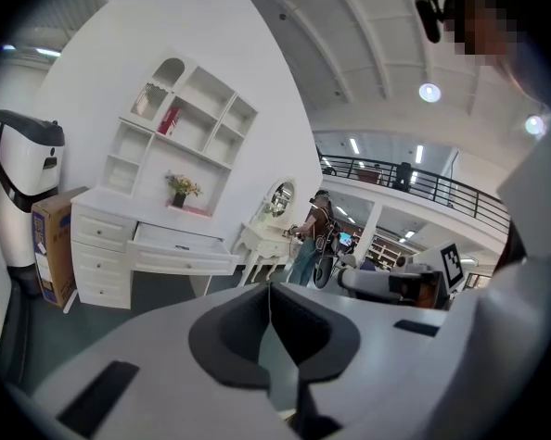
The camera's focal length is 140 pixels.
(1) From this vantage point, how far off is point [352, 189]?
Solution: 4.10 m.
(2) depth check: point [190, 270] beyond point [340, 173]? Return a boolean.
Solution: False
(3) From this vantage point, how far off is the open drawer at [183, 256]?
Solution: 0.59 m.
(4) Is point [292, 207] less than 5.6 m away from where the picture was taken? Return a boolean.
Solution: True
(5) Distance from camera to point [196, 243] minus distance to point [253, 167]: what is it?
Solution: -0.70 m.
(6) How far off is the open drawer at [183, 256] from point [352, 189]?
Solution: 4.70 m.
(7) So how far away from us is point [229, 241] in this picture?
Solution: 1.74 m.
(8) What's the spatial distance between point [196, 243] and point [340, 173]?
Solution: 5.10 m.
